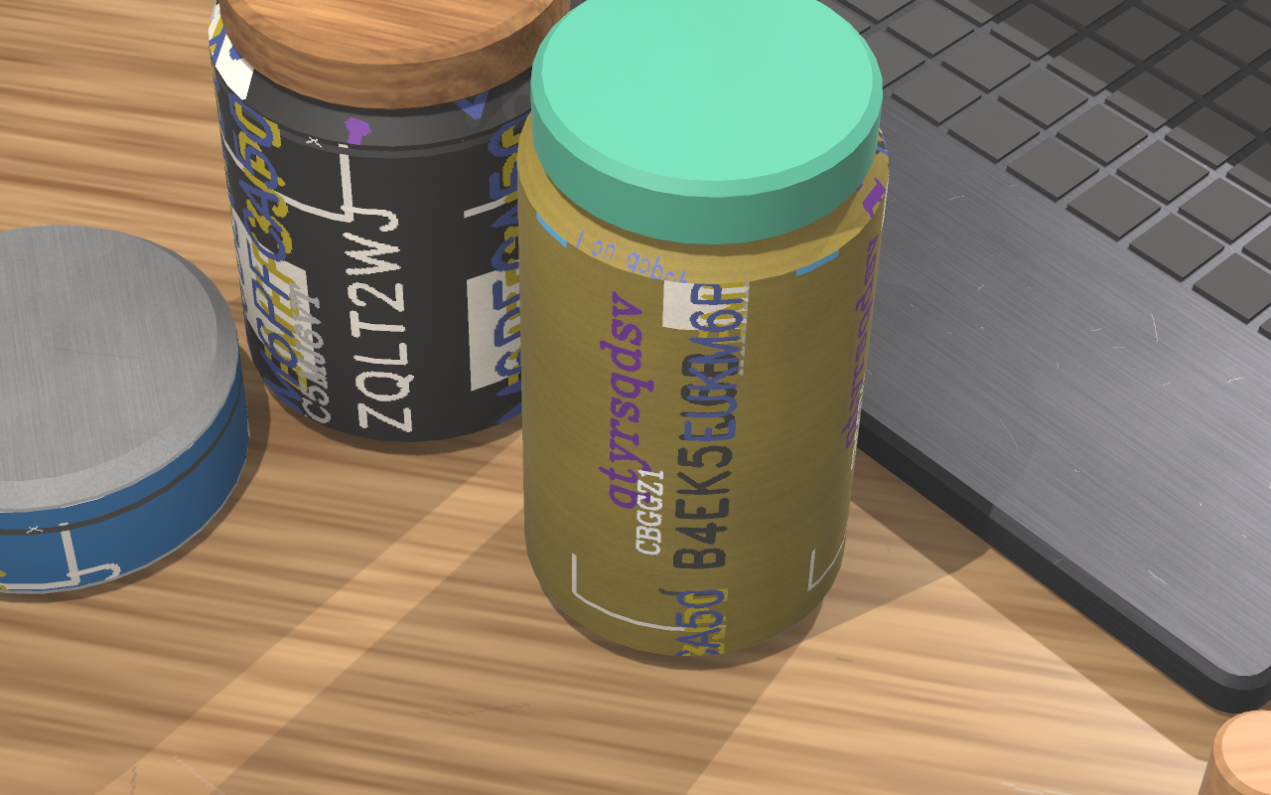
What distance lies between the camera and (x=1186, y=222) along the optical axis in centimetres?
61.1

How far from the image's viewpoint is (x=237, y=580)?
546mm

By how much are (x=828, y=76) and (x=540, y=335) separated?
0.074 meters

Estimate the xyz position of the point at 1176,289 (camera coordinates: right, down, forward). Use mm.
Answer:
(126, -25, 597)

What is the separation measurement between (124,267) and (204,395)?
0.043 m

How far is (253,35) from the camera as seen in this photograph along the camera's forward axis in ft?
1.650

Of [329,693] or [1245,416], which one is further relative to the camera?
[1245,416]

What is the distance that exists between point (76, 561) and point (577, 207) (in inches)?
5.77

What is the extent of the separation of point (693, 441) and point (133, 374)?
5.19 inches

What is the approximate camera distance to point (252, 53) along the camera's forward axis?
1.663ft

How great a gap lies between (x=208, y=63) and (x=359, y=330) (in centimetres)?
15.3

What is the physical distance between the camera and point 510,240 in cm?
53.4

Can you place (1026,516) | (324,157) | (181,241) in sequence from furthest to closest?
(181,241)
(1026,516)
(324,157)

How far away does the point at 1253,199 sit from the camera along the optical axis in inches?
24.32

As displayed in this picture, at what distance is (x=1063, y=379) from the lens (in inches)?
22.67

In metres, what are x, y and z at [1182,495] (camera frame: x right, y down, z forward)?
(0.118, 0.021, 0.552)

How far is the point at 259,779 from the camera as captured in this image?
51.1 centimetres

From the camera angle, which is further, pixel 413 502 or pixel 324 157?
pixel 413 502

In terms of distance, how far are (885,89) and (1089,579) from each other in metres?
0.163

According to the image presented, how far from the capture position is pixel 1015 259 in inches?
23.73

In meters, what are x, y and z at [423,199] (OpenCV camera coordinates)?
(-0.043, -0.040, 0.516)

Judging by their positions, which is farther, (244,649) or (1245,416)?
(1245,416)

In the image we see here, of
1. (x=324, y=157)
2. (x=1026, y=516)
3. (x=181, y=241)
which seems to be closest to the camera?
(x=324, y=157)
